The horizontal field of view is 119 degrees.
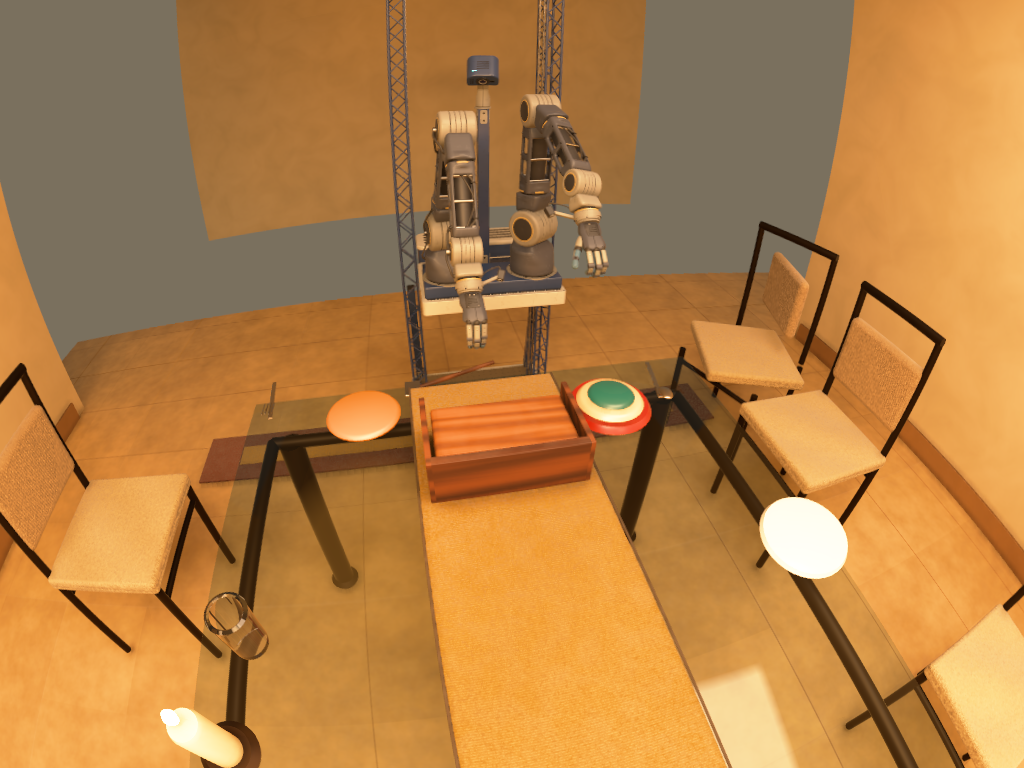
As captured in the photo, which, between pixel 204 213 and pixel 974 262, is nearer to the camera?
pixel 974 262

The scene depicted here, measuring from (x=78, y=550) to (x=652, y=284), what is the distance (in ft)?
12.400

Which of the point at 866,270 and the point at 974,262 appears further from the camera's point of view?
the point at 866,270

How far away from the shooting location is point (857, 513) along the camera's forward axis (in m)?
1.802

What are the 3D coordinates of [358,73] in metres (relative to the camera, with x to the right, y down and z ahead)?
(-1.548, -3.131, 4.119)

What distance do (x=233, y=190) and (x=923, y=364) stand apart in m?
6.139

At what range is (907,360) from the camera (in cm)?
127.7

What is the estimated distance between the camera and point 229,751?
45.7 cm

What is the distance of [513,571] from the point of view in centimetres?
79.8

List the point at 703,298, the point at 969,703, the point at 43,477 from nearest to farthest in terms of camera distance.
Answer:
the point at 969,703 → the point at 43,477 → the point at 703,298

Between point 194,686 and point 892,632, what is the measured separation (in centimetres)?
249.9

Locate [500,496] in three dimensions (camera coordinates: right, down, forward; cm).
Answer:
(-2.2, 21.8, 93.6)

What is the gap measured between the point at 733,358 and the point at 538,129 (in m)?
1.248

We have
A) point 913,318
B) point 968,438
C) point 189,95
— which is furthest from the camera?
point 189,95

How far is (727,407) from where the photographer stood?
242.7 centimetres

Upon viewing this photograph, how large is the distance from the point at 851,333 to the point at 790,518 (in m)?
1.055

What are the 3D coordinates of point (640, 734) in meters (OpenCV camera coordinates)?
(0.182, 0.497, 0.559)

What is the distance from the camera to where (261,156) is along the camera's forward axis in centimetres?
436.0

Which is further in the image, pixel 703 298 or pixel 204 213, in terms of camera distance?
pixel 204 213

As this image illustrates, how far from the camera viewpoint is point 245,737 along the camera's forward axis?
50.8 centimetres

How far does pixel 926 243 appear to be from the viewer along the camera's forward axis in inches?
73.62

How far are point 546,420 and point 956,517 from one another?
93.15 inches

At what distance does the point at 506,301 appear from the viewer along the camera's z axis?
1499mm
